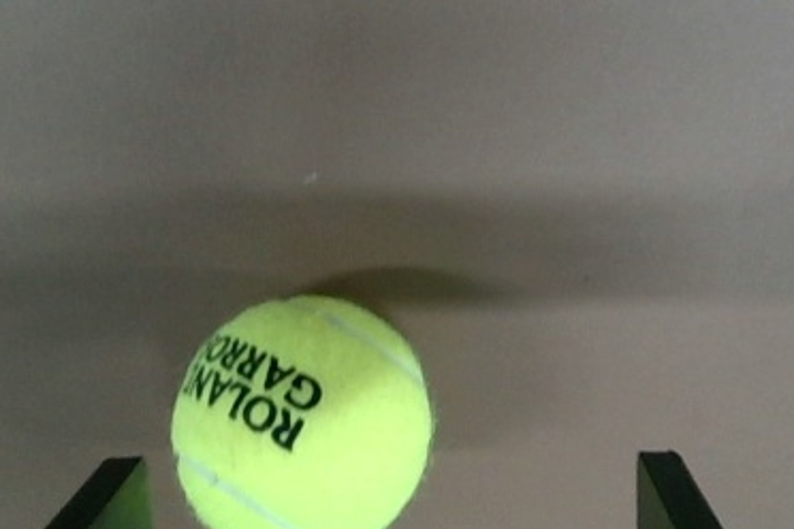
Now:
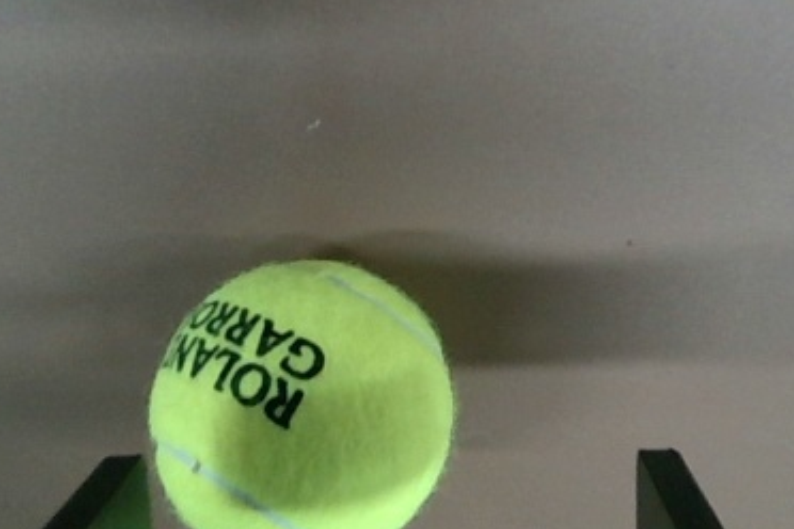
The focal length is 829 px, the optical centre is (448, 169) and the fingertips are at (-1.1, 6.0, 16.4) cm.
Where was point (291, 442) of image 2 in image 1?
[293, 462]
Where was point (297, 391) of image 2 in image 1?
[299, 420]
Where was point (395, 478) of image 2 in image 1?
[381, 490]
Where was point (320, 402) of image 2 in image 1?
[317, 429]
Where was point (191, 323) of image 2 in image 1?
[206, 354]
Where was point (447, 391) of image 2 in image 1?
[425, 413]
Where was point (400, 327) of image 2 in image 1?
[385, 360]
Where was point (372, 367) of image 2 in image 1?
[361, 398]
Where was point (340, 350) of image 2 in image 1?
[334, 384]
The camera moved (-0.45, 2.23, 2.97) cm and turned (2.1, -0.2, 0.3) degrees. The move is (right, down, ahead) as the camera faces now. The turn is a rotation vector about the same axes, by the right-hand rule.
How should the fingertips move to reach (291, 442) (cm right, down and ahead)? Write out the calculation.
Match in image 1: (293, 462)
Lens distortion: small
With the camera's turn undone = (293, 462) rotated by (-2.1, 0.2, -0.3) degrees = (296, 497)
Parallax in y = 497 − 442 = 55 px
Pixels from centre = 497 − 169 = 328 px
Depth = (focal length × move down − pixels from centre × move ahead) / parallax = (829 × 2.23 − 328 × 2.97) / 55 = (1848.67 − 974.16) / 55 = 874.51 / 55 = 15.9 cm
Right of the camera = (x − centre x) × depth / focal length = (291 − 448) × 15.9 / 829 = -3.0 cm
Down from the camera = (y − centre y) × depth / focal length = (442 − 169) × 15.9 / 829 = 5.2 cm
Offset = (right, down, depth) − fingertips = (-3.0, 5.2, 15.9) − (-1.1, 6.0, 16.4) = (-1.9, -0.8, -0.5) cm
Would closing now pinch that exact spot? yes
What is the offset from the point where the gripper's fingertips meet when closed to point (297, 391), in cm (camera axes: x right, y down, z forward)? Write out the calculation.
Match in image 1: (299, 420)
Lens distortion: small
With the camera's turn undone = (299, 420) rotated by (-2.1, 0.2, -0.3) degrees = (302, 454)
Parallax in y = 454 − 391 = 63 px
Pixels from centre = 454 − 169 = 285 px
Depth = (focal length × move down − pixels from centre × move ahead) / parallax = (829 × 2.23 − 285 × 2.97) / 63 = (1848.67 − 846.45) / 63 = 1002.22 / 63 = 15.9 cm
Right of the camera = (x − centre x) × depth / focal length = (297 − 448) × 15.9 / 829 = -2.9 cm
Down from the camera = (y − centre y) × depth / focal length = (391 − 169) × 15.9 / 829 = 4.3 cm
Offset = (right, down, depth) − fingertips = (-2.9, 4.3, 15.9) − (-1.1, 6.0, 16.4) = (-1.8, -1.7, -0.5) cm
Would closing now pinch that exact spot? maybe
